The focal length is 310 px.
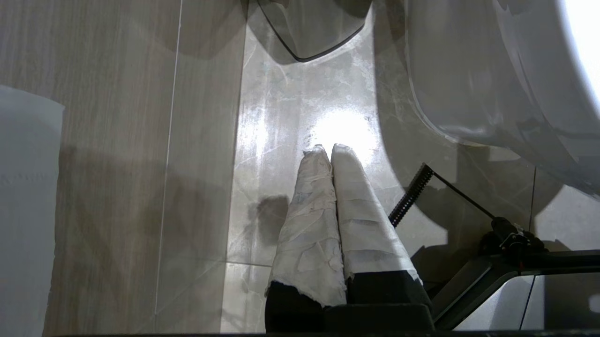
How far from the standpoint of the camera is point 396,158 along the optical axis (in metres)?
0.618

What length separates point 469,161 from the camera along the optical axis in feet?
2.001

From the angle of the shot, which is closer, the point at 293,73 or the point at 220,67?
the point at 220,67

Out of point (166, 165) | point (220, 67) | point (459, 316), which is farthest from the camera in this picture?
point (220, 67)

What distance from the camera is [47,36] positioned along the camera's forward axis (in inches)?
7.67

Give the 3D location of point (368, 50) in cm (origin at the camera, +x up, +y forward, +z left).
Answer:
(24.5, 61.9, -13.9)

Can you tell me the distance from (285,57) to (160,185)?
0.397 meters

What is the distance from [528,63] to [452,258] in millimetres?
466

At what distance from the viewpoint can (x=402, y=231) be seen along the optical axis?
61.6 cm

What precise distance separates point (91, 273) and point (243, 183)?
38.2 cm

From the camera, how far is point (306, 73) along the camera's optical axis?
24.63 inches

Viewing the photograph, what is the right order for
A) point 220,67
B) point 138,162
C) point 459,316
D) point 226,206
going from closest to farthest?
point 138,162 < point 459,316 < point 220,67 < point 226,206

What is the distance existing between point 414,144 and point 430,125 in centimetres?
5.0

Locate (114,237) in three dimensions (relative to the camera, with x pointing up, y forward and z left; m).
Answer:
(-0.061, 0.274, 0.168)

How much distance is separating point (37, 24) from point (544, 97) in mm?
361

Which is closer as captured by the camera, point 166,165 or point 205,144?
point 166,165

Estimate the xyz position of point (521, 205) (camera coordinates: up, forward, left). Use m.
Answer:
(-0.070, 0.602, -0.440)

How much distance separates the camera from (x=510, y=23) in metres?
0.257

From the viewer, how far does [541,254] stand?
0.458 m

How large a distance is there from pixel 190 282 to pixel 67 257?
0.256 metres

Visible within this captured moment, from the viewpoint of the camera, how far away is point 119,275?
28.6cm

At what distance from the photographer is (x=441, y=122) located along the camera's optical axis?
58.8 cm

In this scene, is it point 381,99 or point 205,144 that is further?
point 381,99
